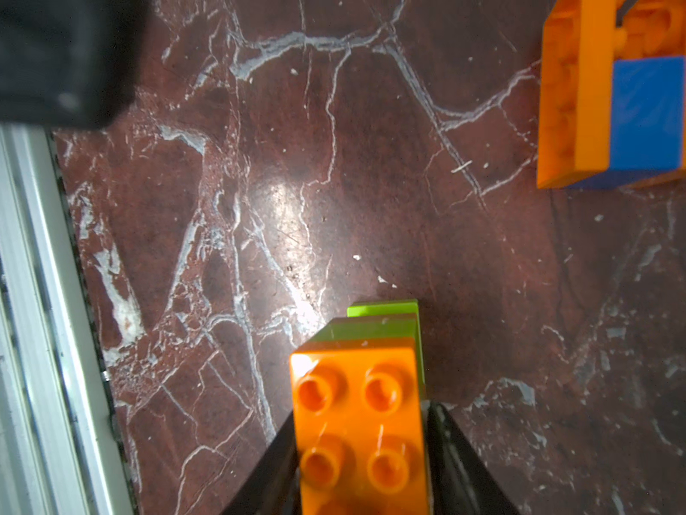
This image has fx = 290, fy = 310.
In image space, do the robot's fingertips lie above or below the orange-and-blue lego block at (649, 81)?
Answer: below
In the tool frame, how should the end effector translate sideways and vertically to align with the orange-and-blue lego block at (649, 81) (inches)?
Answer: right by 3.4 in, up by 3.6 in
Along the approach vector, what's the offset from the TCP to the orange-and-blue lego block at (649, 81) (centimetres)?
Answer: ~3.9 cm
